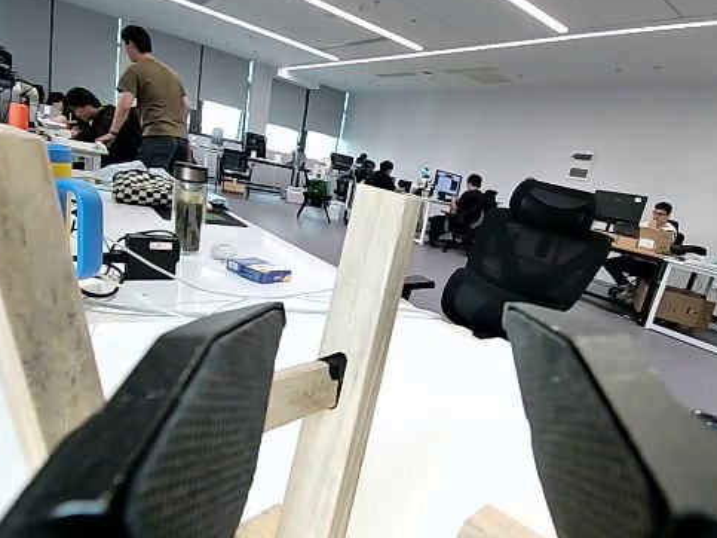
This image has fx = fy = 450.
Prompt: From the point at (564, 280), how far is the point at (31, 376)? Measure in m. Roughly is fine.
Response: 1.51 m

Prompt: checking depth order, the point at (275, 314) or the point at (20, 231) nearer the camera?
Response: The point at (275, 314)

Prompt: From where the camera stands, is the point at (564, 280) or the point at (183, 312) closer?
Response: The point at (183, 312)

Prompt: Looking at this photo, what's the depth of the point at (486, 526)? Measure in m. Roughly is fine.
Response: 0.31 m

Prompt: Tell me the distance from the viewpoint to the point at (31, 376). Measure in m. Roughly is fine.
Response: 0.13 m

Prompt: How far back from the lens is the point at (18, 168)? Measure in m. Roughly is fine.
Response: 0.13 m

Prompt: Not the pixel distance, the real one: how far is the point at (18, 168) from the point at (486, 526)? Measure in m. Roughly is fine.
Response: 0.33 m

